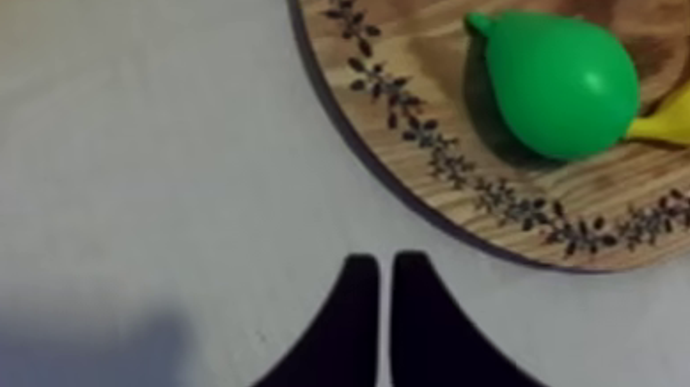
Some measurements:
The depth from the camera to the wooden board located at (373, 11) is 13.9 inches.
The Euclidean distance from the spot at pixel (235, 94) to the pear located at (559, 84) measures 6.3 inches.
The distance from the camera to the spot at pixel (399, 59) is 13.8 inches.
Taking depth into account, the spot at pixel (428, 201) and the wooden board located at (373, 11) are 4.1 inches apart.
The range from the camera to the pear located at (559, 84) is 12.0 inches.
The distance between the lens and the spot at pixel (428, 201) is 13.1 inches.
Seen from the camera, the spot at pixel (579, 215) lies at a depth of 13.6 inches.
